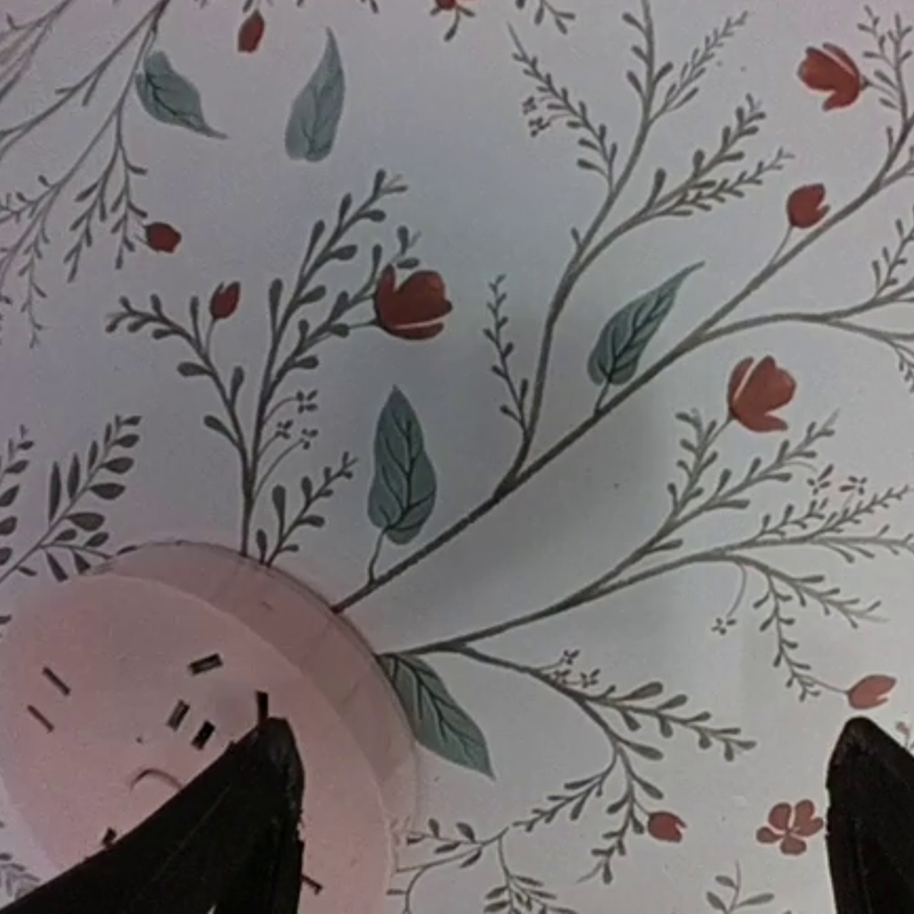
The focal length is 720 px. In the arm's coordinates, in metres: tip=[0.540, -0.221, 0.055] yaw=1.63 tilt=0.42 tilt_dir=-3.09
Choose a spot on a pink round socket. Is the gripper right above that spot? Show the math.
Pink round socket: at (131, 670)
Where the gripper would land: (565, 644)
Offset right in the picture ≈ -0.084 m
Offset up in the picture ≈ -0.001 m
Picture right, in the arm's axes = (cos(yaw), sin(yaw)) = (cos(1.63), sin(1.63)) = (-0.059, 0.998)
Picture up, in the arm's axes = (-sin(yaw), cos(yaw)) = (-0.998, -0.059)
Move = offset right × picture right + offset up × picture up = -0.084 × (-0.059, 0.998) + (-0.001) × (-0.998, -0.059) = (0.006, -0.084) m
Goal = tip + move = (0.540, -0.221) + (0.006, -0.084) = (0.546, -0.305) m
Distance to move = √(0.006² + (-0.084)²) = 0.084 m
Lined up (within 0.02 m)? 0.084 ≥ 0.02, so no
